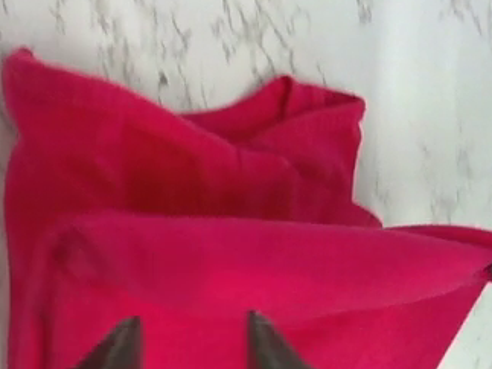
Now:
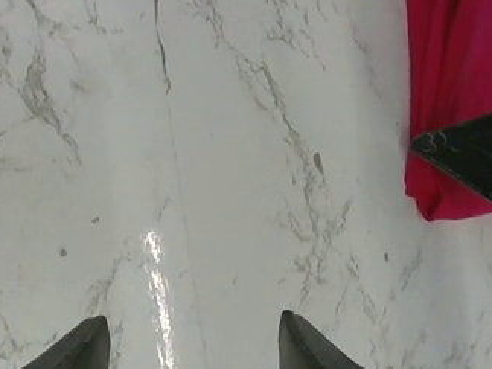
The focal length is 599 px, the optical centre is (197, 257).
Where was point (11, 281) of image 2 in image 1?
out of view
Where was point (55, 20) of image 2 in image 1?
hidden
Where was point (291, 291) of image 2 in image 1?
out of view
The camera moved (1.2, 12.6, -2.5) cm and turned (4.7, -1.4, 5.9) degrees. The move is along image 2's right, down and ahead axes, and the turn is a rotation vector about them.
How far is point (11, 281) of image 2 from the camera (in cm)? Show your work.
Match in image 1: out of view, so can't triangulate
Estimated depth ≈ 25.9 cm
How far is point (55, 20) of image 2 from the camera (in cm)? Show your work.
Match in image 1: hidden, so can't triangulate
Estimated depth ≈ 27.1 cm
